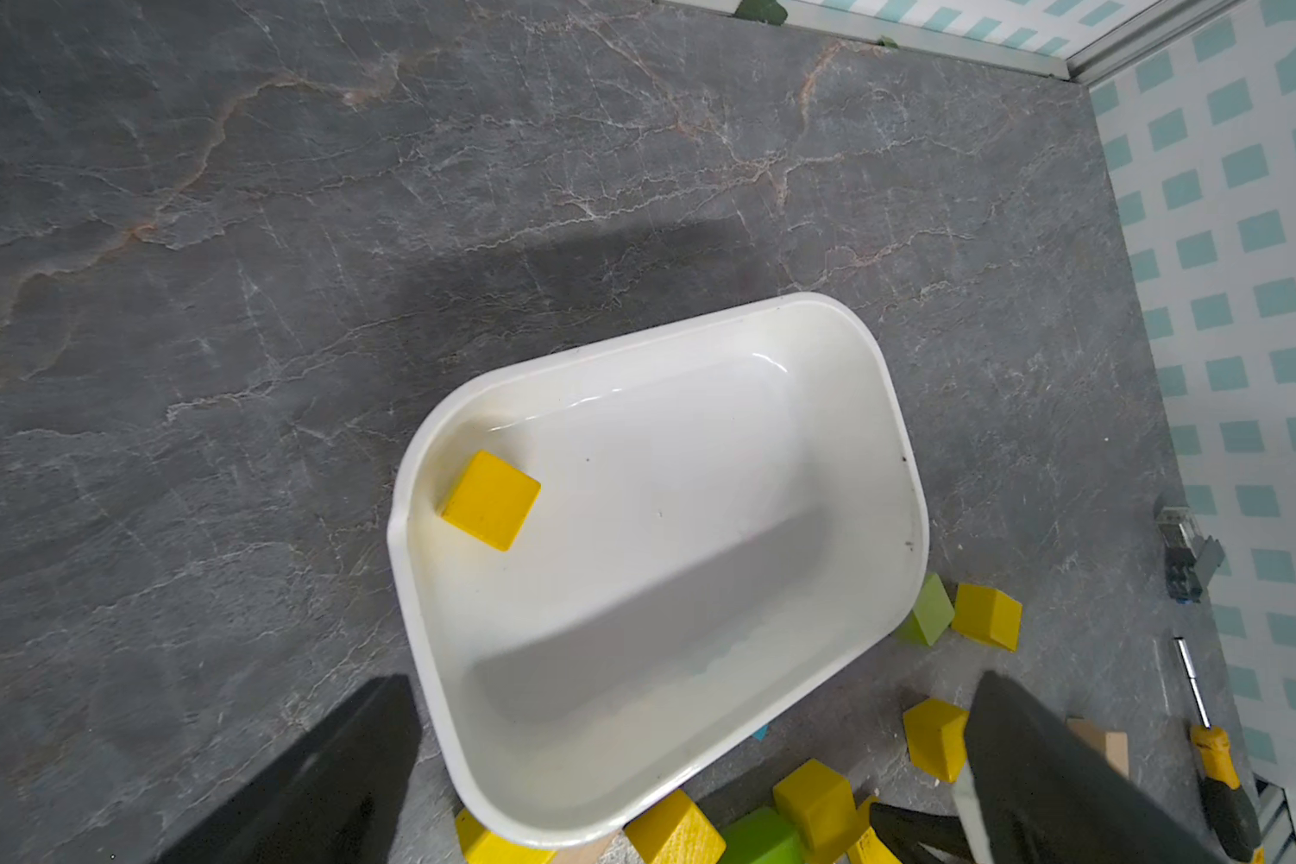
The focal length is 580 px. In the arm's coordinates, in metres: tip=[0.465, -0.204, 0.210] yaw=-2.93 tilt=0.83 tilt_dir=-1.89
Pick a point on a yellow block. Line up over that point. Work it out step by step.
Yellow block: pixel (492, 499)
Spot straight below the gripper: (479, 591)
Offset right in the picture ≈ -0.003 m
Offset up in the picture ≈ 0.037 m
Picture right, in the arm's axes = (cos(yaw), sin(yaw)) = (cos(-2.93), sin(-2.93)) = (-0.978, -0.210)
Picture up, in the arm's axes = (-sin(yaw), cos(yaw)) = (0.210, -0.978)
Move = offset right * picture right + offset up * picture up = -0.003 * (-0.978, -0.210) + 0.037 * (0.210, -0.978) = (0.011, -0.036) m
New position = tip + move = (0.465, -0.204) + (0.011, -0.036) = (0.476, -0.240) m
Distance to move = sqrt(0.011^2 + (-0.036)^2) = 0.038 m
Lined up already (within 0.02 m)? 0.038 >= 0.02, so no
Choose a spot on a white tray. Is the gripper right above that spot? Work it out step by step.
White tray: pixel (716, 557)
Spot straight below the gripper: (479, 591)
Offset right in the picture ≈ 0.122 m
Offset up in the picture ≈ 0.011 m
Picture right, in the arm's axes = (cos(yaw), sin(yaw)) = (cos(-2.93), sin(-2.93)) = (-0.978, -0.210)
Picture up, in the arm's axes = (-sin(yaw), cos(yaw)) = (0.210, -0.978)
Move = offset right * picture right + offset up * picture up = 0.122 * (-0.978, -0.210) + 0.011 * (0.210, -0.978) = (-0.117, -0.036) m
New position = tip + move = (0.465, -0.204) + (-0.117, -0.036) = (0.348, -0.240) m
Distance to move = sqrt((-0.117)^2 + (-0.036)^2) = 0.122 m
Lined up (within 0.02 m)? 0.122 >= 0.02, so no
